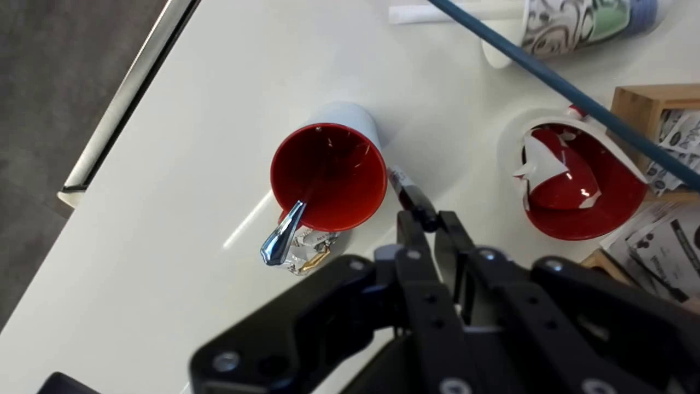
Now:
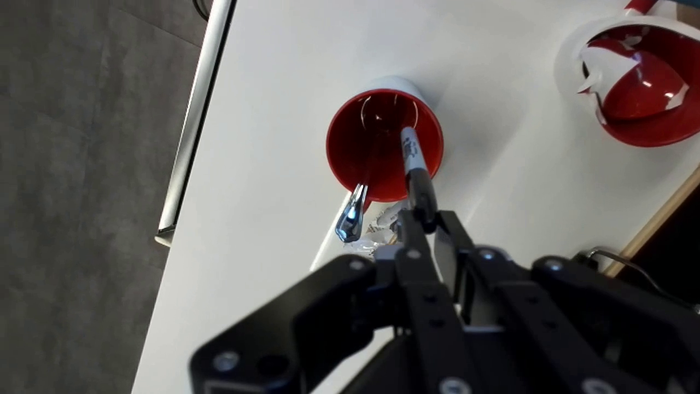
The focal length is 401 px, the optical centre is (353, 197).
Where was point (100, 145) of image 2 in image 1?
[14, 61]
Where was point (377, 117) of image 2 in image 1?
[329, 143]
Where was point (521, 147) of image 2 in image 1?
[453, 200]
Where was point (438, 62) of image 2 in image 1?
[399, 103]
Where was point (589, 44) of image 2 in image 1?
[533, 131]
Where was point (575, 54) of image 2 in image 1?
[519, 135]
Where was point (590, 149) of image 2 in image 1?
[510, 217]
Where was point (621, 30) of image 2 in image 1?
[561, 126]
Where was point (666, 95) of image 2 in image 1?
[582, 192]
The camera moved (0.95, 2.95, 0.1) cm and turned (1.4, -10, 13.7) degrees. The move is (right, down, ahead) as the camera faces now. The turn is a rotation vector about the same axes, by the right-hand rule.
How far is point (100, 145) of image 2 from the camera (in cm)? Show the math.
Match in image 1: (14, 61)
Lens distortion: small
With the camera's turn undone = (14, 61) rotated by (-1.4, 10, -13.7) degrees = (103, 153)
Parallax in y = 153 - 145 = 8 px, too small to triangulate
Depth ≈ 156.0 cm
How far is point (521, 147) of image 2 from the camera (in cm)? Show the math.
Match in image 1: (453, 200)
Lens distortion: small
With the camera's turn undone = (453, 200) rotated by (-1.4, 10, -13.7) degrees = (530, 176)
Parallax in y = 176 - 147 = 29 px
Pixels from centre = 176 - 197 = -21 px
Depth = (focal length * move down - pixels from centre * move ahead) / parallax = (401 * 2.95 - (-21) * 0.1) / 29 = (1182.95 - (-2.1)) / 29 = 1185.05 / 29 = 40.9 cm
